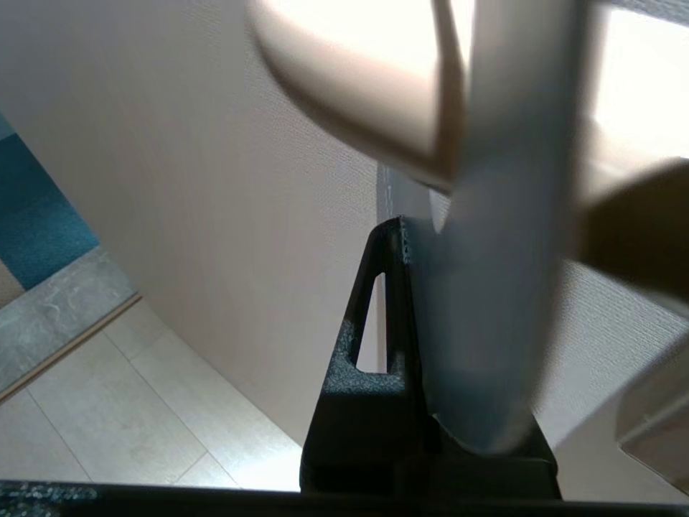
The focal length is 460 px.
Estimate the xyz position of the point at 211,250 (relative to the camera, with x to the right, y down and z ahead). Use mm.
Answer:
(-117, -7, 412)

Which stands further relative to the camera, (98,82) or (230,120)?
(98,82)

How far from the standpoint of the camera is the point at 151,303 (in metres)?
1.062

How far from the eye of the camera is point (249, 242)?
1.069ft

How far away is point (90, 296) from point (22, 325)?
0.172 m

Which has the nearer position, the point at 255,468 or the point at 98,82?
the point at 98,82

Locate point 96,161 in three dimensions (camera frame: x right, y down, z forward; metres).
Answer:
(-0.257, -0.100, 0.488)

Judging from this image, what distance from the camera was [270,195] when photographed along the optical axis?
0.253m

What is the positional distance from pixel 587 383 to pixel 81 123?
1.501 feet

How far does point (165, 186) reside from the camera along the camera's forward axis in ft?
1.243

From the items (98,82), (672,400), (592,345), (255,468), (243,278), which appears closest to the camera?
(672,400)

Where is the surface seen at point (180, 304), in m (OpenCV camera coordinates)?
(-0.263, 0.073, 0.755)

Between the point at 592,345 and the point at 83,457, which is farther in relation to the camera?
the point at 83,457

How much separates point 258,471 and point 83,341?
57.7 cm

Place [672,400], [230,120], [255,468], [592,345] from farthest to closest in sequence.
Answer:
[255,468] > [230,120] > [592,345] > [672,400]

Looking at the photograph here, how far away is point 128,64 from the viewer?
0.878ft

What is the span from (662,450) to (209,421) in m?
1.039

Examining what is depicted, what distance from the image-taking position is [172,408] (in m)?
1.075

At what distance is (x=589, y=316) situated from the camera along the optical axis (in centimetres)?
14.7

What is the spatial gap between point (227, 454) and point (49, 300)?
0.672 meters

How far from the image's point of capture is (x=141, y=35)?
23.4 cm

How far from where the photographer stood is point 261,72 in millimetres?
184

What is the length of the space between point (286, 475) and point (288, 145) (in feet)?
2.977
